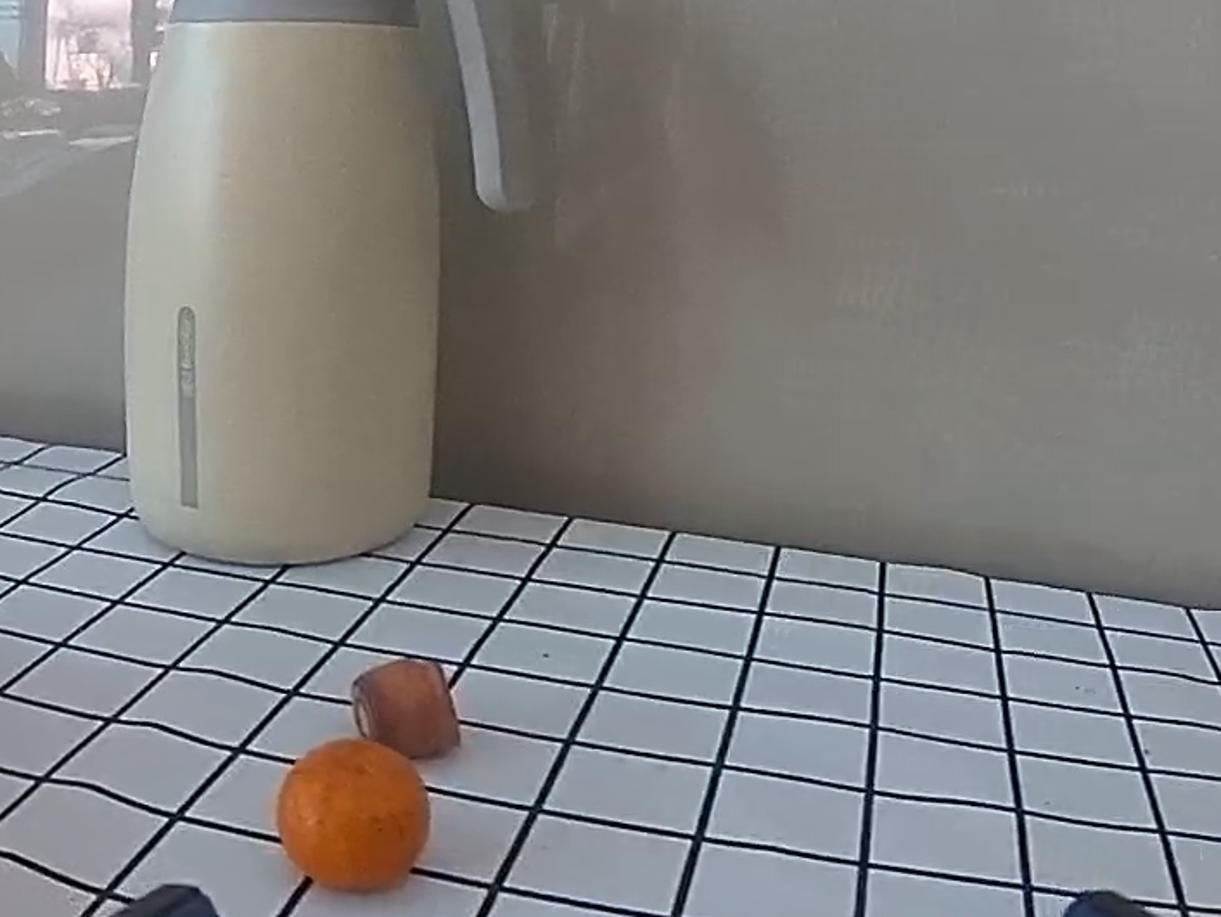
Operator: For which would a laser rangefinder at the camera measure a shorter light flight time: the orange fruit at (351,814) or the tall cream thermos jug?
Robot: the orange fruit
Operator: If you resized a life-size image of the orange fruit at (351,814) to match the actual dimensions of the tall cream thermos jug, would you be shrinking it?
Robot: no
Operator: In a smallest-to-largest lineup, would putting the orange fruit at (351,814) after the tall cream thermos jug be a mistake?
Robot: yes
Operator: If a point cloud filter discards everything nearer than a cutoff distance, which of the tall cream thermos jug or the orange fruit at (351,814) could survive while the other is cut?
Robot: the tall cream thermos jug
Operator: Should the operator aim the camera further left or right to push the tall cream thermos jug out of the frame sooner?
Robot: right
